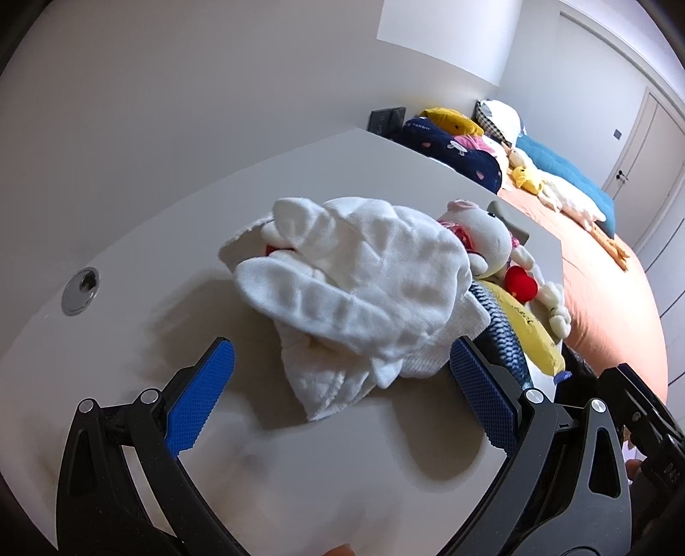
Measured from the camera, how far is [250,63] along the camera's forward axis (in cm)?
24.5

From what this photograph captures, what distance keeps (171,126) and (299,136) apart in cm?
23.9

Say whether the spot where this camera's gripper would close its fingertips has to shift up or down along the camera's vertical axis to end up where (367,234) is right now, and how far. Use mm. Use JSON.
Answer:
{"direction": "up", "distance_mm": 53}

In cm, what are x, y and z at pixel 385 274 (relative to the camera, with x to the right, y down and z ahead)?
(2.0, 0.1, 13.4)

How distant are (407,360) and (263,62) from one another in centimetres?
38.2

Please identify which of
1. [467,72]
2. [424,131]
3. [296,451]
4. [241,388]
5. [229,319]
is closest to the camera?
[296,451]

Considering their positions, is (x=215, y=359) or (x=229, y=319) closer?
(x=215, y=359)

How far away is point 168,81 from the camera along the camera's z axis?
179mm

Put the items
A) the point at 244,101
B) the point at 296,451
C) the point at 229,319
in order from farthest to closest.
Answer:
the point at 244,101 > the point at 229,319 > the point at 296,451

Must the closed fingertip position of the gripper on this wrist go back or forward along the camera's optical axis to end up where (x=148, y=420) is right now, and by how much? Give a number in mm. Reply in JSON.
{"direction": "back", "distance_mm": 79}

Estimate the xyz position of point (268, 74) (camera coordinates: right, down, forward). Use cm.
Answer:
(-10.6, -27.6, 28.0)

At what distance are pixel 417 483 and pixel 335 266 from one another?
0.167 m

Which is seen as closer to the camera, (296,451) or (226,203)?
(296,451)

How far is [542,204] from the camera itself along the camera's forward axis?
1.158 metres

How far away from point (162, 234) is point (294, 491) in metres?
0.291

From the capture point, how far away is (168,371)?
165mm

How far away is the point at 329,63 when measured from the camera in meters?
0.344

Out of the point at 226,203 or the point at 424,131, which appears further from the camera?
the point at 424,131

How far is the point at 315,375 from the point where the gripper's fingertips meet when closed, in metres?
0.036

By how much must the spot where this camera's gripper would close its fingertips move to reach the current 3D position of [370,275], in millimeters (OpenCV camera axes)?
(13, -33, 0)

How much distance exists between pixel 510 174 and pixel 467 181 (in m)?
1.193

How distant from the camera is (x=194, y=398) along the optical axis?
7.2 cm

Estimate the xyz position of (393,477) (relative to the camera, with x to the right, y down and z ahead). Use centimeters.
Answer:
(3.5, 14.6, 14.4)

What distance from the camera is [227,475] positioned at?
0.127 metres

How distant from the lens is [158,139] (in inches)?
8.57

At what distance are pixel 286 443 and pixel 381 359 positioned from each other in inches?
3.66

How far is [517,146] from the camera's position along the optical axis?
1.450m
